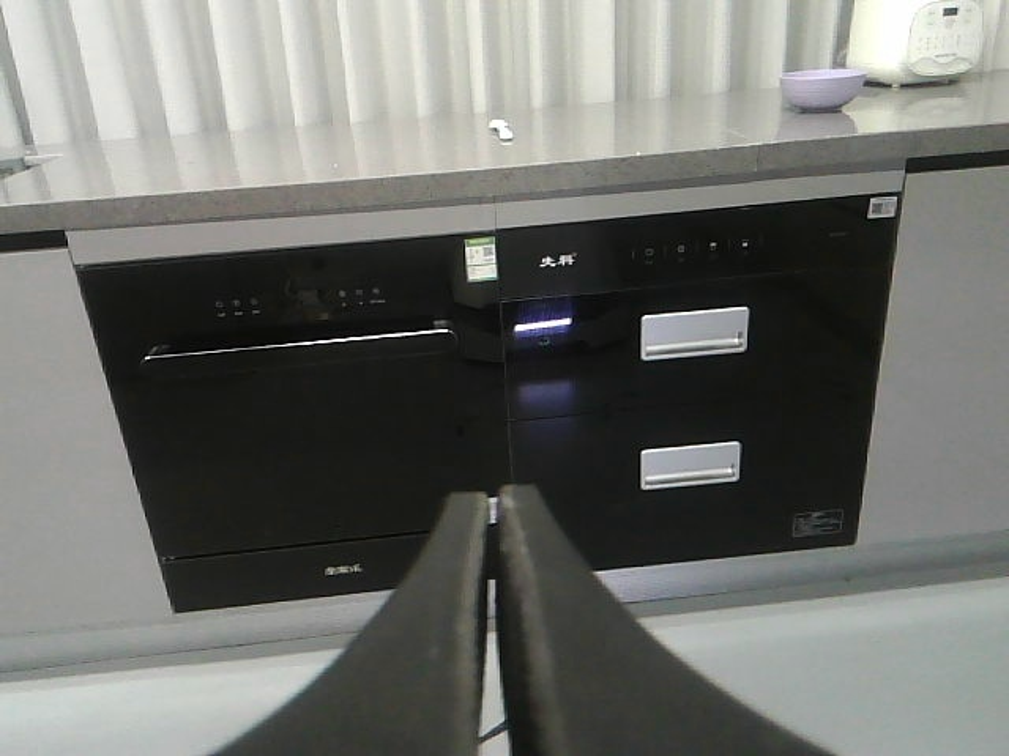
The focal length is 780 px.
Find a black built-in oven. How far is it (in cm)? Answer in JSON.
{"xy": [667, 369], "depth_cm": 119.8}
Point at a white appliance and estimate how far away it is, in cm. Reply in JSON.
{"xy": [902, 40], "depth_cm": 142.3}
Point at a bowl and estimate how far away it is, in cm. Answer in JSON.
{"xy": [817, 90], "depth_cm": 130.5}
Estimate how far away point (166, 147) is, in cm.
146.4
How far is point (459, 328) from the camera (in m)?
1.150
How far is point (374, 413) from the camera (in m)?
1.203
